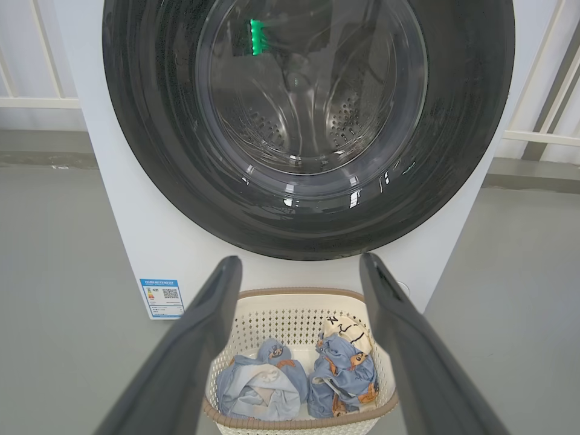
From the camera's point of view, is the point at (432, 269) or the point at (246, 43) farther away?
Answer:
Between the point at (246, 43) and the point at (432, 269), the one lying at greater depth is the point at (432, 269).
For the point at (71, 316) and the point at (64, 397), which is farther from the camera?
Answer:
Of the point at (71, 316) and the point at (64, 397), the one farther from the camera is the point at (71, 316).
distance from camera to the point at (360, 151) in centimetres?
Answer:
The point at (360, 151) sits 45.0 cm from the camera.
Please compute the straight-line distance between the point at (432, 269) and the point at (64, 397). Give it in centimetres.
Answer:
Going straight from the point at (432, 269) to the point at (64, 397) covers 65.6 cm.
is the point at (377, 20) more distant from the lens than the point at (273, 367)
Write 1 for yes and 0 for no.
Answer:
0
